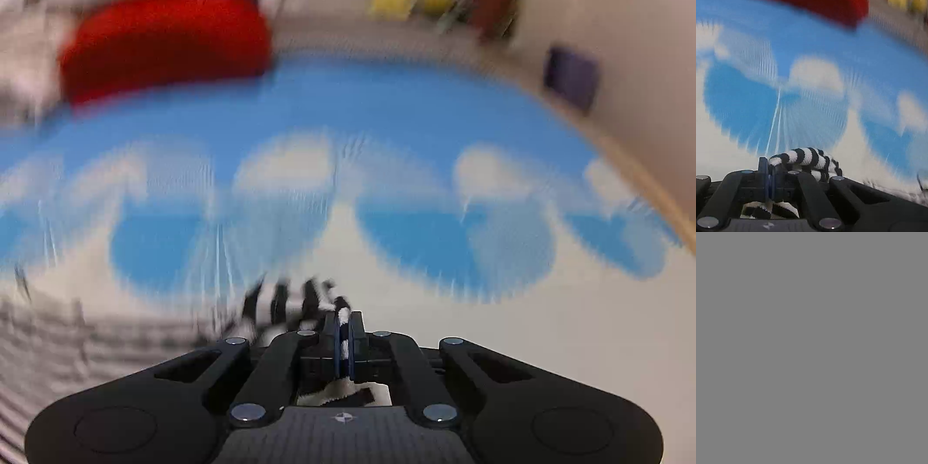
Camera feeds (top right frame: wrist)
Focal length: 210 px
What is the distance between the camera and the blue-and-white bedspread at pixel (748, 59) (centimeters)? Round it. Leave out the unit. 39
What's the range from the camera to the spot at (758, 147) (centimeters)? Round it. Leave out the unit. 28
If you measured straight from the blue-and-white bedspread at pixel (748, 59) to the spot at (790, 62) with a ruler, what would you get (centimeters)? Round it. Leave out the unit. 10
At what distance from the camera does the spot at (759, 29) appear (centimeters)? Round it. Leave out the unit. 50
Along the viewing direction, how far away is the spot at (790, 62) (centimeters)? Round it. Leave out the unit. 45
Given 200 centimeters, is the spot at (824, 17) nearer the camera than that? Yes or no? yes
